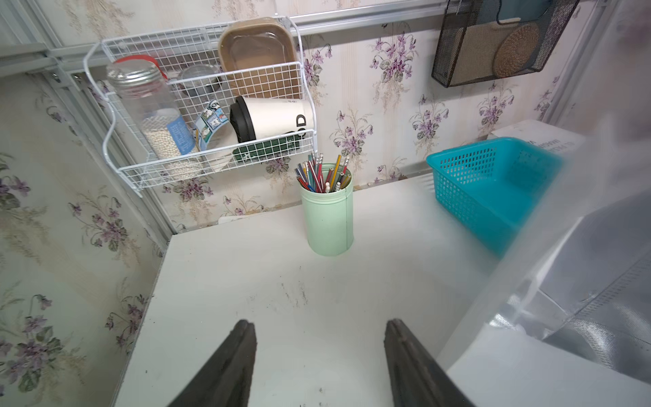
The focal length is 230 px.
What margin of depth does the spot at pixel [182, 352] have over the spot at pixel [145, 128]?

2.3 in

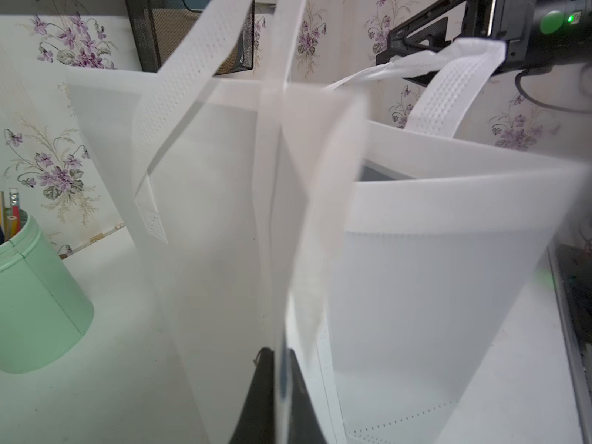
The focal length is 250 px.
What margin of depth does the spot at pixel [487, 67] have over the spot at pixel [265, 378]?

4.0 in

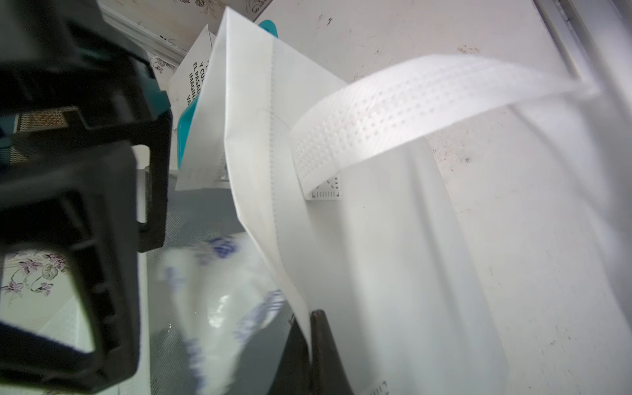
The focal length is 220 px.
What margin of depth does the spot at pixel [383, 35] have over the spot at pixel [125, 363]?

11.2 in

